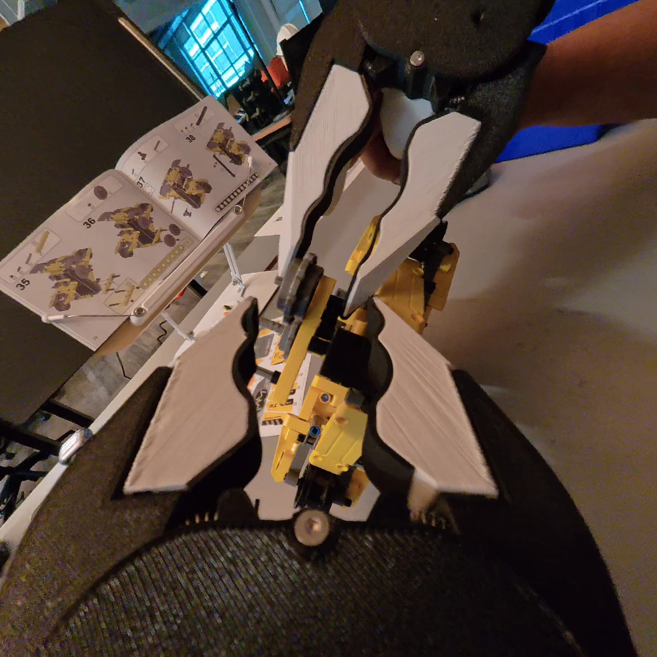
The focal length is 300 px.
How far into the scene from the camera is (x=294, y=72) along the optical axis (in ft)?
5.630

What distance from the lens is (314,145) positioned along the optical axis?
0.481 feet

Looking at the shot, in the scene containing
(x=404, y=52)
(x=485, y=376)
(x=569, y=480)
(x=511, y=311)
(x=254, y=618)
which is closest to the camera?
(x=254, y=618)

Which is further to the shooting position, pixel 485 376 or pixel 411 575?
pixel 485 376

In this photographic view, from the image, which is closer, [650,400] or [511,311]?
[650,400]

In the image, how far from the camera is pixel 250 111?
2.273 m

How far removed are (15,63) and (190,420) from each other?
517 millimetres

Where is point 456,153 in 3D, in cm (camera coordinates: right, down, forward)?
(5.5, -7.6, 13.5)

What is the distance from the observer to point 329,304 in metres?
0.160

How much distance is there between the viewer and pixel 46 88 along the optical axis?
34.1 cm

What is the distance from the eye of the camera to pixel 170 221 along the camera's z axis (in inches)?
15.24

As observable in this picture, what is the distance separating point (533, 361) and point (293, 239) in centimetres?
21.0

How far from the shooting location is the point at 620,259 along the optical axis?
26.0 cm

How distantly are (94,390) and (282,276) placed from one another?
3242mm

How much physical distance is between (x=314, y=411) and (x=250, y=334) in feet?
0.324

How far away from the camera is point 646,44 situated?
0.208 m

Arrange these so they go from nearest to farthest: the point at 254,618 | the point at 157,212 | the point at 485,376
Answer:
1. the point at 254,618
2. the point at 485,376
3. the point at 157,212

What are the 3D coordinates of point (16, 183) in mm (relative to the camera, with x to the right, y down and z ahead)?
(-343, -159, 320)

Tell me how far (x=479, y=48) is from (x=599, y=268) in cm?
22.4

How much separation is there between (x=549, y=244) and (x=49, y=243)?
1.732ft

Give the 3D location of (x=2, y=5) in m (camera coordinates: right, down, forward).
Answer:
(-3.510, -3.456, 3.182)

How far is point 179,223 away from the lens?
39.7 cm

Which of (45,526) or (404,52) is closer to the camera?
(45,526)
